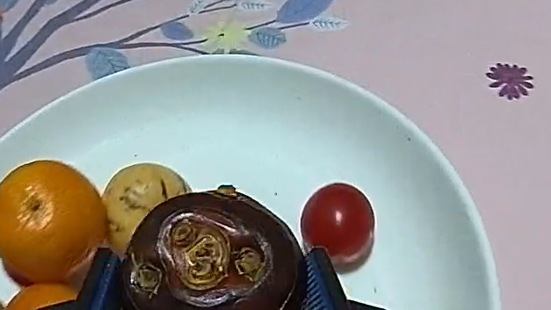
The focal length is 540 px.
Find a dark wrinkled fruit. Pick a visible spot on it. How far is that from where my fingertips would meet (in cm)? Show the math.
Where the fingertips would meet: pixel (218, 276), depth ≈ 12.9 cm
Dark wrinkled fruit: pixel (212, 290), depth ≈ 10.7 cm
Ahead = object depth - fingertip depth = 10.7 - 12.9 = -2.2 cm
Right of the fingertips ≈ -0.1 cm
Down from the fingertips ≈ -0.3 cm
Distance = √(ahead² + right² + down²) = √((-2.2)² + (-0.1)² + (-0.3)²) = 2.2 cm
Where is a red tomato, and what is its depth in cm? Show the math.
Position in the image: (339, 219)
Opposite edges: (307, 201), (371, 243)
Apparent size = √((371 - 307)² + (243 - 201)²) = 77 px
Actual size ≈ 2.9 cm
Distance from the camera = focal length · actual size / apparent size = 540 · 2.9 / 77 = 20.3 cm
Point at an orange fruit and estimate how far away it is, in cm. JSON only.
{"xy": [46, 219], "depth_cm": 18.7}
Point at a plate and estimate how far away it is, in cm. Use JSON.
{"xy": [271, 127], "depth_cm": 25.3}
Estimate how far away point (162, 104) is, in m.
0.27
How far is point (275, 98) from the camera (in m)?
0.25
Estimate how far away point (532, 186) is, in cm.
21.1
